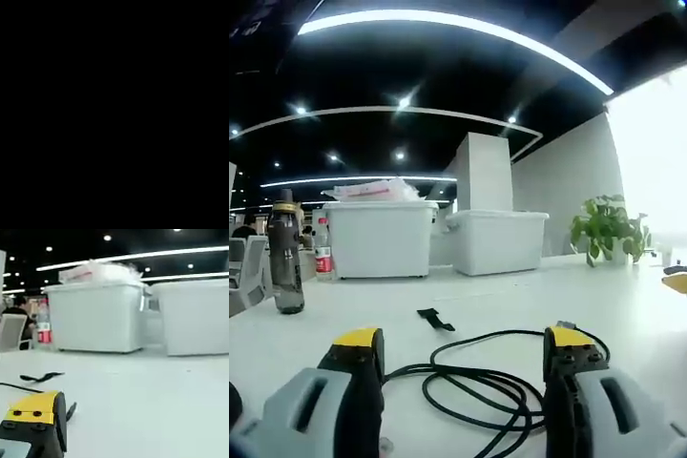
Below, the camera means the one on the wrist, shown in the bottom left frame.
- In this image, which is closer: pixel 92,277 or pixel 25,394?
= pixel 25,394
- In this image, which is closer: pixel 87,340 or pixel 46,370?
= pixel 46,370
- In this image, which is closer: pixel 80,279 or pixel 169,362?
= pixel 169,362
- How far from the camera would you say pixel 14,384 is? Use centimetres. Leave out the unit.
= 42.1
